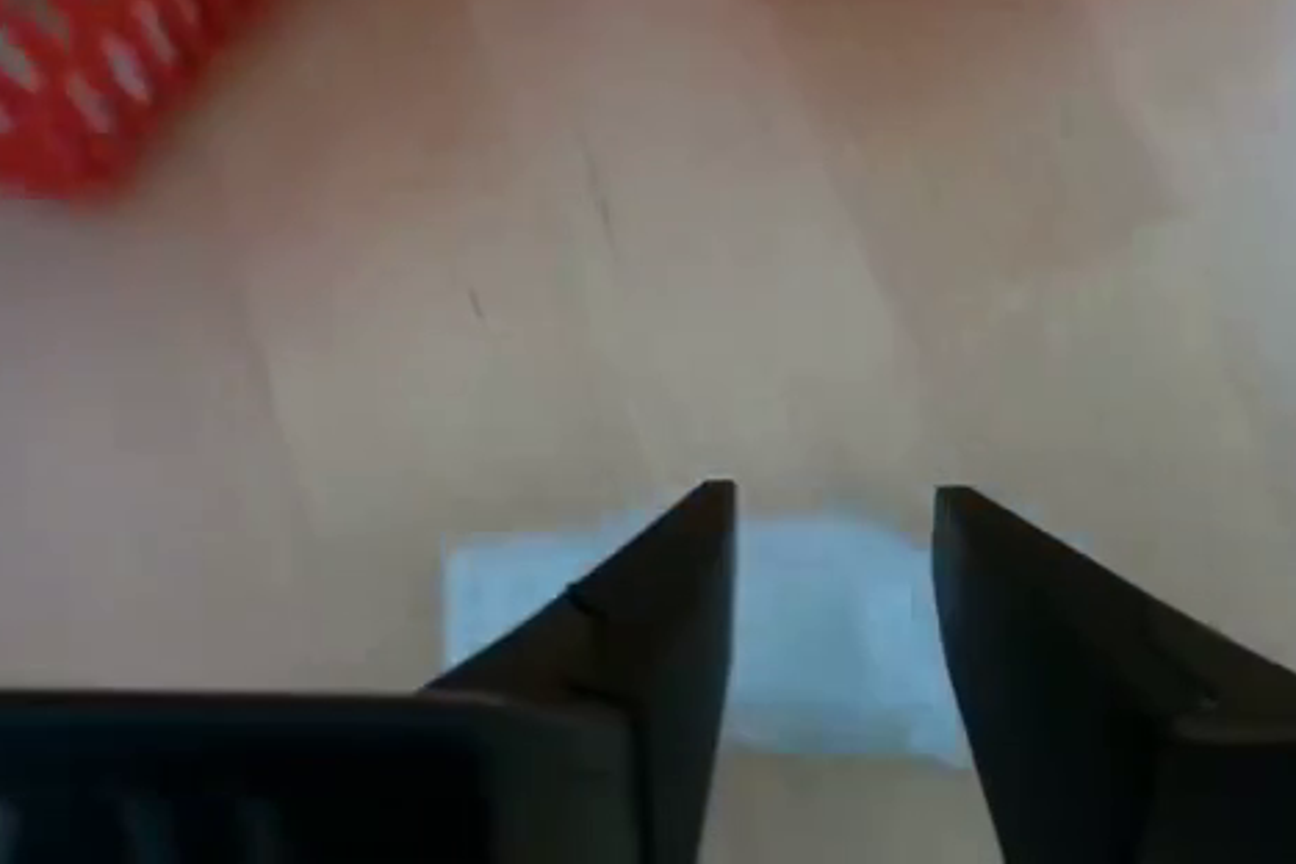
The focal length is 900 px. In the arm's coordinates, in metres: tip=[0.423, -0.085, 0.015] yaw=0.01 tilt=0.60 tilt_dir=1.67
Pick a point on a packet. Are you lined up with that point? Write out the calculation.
Packet: pixel (823, 643)
Where the gripper would land if lowered vertically: (820, 542)
Gap right in the picture ≈ 0.001 m
Gap up in the picture ≈ -0.014 m
Picture right, in the arm's axes = (cos(yaw), sin(yaw)) = (cos(0.01), sin(0.01)) = (1.000, 0.010)
Picture up, in the arm's axes = (-sin(yaw), cos(yaw)) = (-0.010, 1.000)
Move = gap right × picture right + gap up × picture up = 0.001 × (1.000, 0.010) + (-0.014) × (-0.010, 1.000) = (0.001, -0.014) m
New position = tip + move = (0.423, -0.085) + (0.001, -0.014) = (0.424, -0.099) m
Distance to move = √(0.001² + (-0.014)²) = 0.014 m
Lined up (within 0.02 m)? 0.014 < 0.02, so yes
